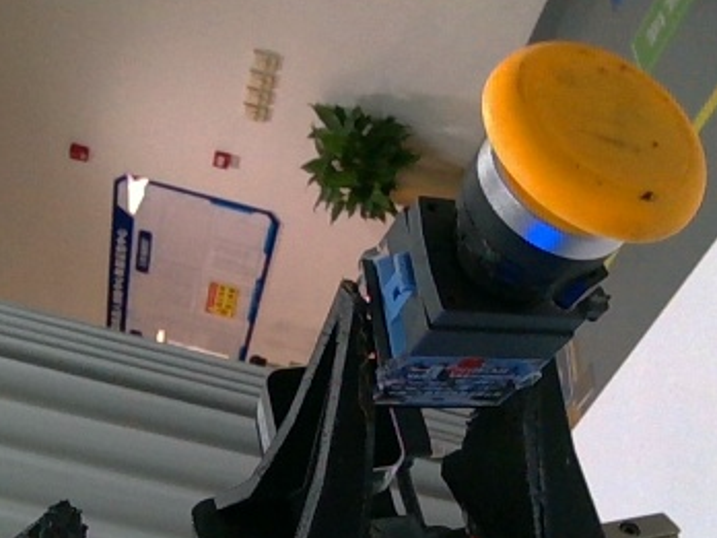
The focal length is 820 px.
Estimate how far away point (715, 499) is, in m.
0.540
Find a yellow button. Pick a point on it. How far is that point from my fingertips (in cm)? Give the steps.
Where the fingertips would meet: at (406, 528), depth ≈ 10.0 cm
Yellow button: at (598, 149), depth ≈ 11.9 cm
Forward = object depth − fingertip depth = 11.9 − 10.0 = 1.9 cm
Right of the fingertips ≈ 2.9 cm
Down from the fingertips ≈ -5.1 cm
Straight-line distance = √(forward² + right² + down²) = √(1.9² + 2.9² + (-5.1)²) = 6.2 cm
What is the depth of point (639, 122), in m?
0.124
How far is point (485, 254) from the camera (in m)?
0.138
